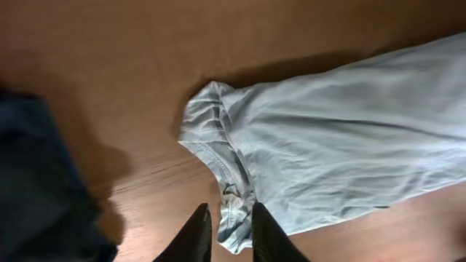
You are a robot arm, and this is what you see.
Does reaching the dark navy fabric garment @ (49, 232) mean moving the hand left or right? Reply in plain English.
Answer: It's left for the dark navy fabric garment @ (49, 232).
Is the cloth @ (332, 143) still farther away than 7.6 centimeters along the line the tool tip is pointing? Answer yes or no.
Answer: Yes
What's the z-distance of the dark navy fabric garment @ (49, 232) from the camera in cm? Reply in plain English.
Answer: The camera is 23.3 centimeters from the dark navy fabric garment @ (49, 232).
